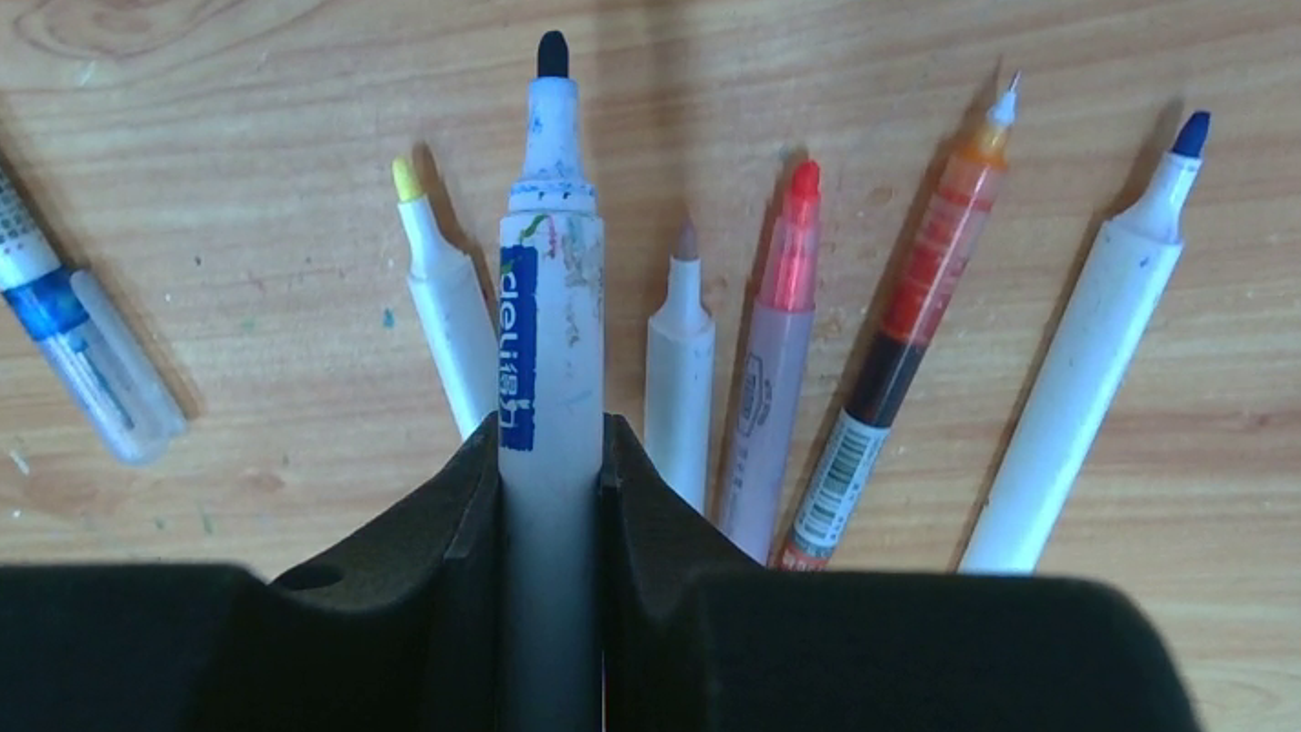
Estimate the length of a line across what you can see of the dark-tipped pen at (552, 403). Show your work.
Physical size ≈ 1.5 cm
Edge pixels: (496, 403), (602, 403)
Size in the image = 602 - 496 = 106 px
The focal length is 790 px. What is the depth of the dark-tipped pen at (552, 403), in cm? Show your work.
Depth = focal length × physical size / size in the image = 790 × 1.5 / 106 = 11.2 cm
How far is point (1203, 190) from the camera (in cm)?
13.6
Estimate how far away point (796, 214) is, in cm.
13.7
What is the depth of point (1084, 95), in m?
0.13
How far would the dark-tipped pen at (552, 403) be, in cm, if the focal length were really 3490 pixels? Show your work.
Depth = focal length × physical size / size in the image = 3490 × 1.5 / 106 = 49.4 cm
